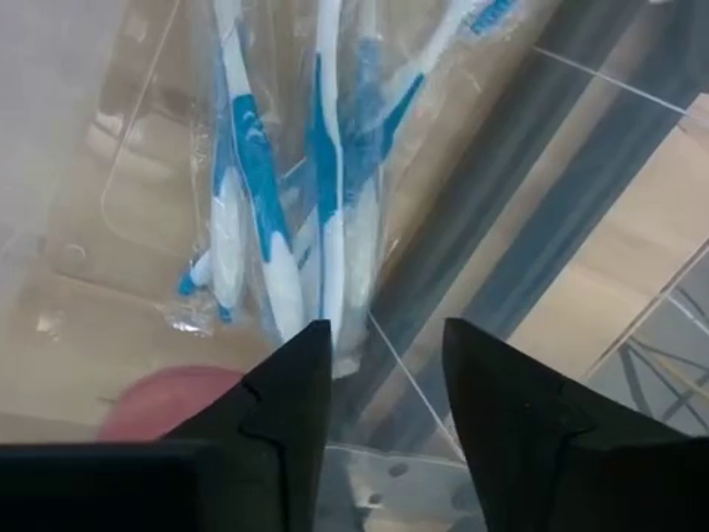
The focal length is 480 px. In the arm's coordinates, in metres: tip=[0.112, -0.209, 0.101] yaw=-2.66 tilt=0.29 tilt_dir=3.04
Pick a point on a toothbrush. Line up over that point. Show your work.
Toothbrush: at (251, 142)
Spot straight below the gripper: (331, 212)
Offset right in the picture ≈ -0.025 m
Offset up in the picture ≈ 0.025 m
Picture right, in the arm's axes = (cos(yaw), sin(yaw)) = (cos(-2.66), sin(-2.66)) = (-0.886, -0.463)
Picture up, in the arm's axes = (-sin(yaw), cos(yaw)) = (0.463, -0.886)
Move = offset right * picture right + offset up * picture up = -0.025 * (-0.886, -0.463) + 0.025 * (0.463, -0.886) = (0.034, -0.011) m
New position = tip + move = (0.112, -0.209) + (0.034, -0.011) = (0.146, -0.220) m
Distance to move = sqrt(0.034^2 + (-0.011)^2) = 0.036 m
Already lined up (within 0.02 m)? 0.036 >= 0.02, so no
